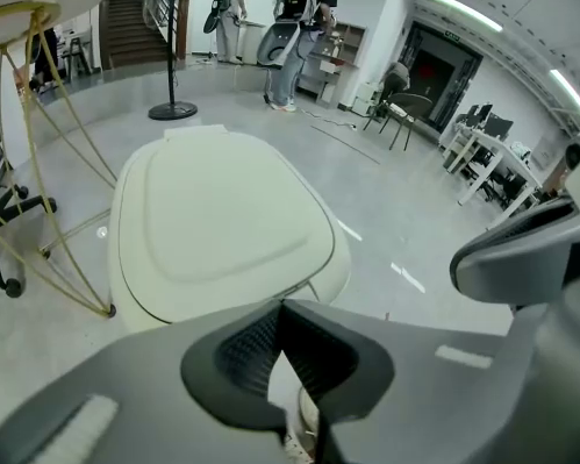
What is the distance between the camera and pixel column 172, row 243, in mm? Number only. 116
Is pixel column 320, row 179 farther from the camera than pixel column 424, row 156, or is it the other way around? pixel column 424, row 156
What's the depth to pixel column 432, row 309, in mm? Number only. 627
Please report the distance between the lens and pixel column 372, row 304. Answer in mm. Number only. 586
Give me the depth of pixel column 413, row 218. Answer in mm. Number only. 985
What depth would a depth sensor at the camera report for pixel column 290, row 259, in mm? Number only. 133
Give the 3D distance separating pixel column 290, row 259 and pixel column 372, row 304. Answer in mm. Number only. 593
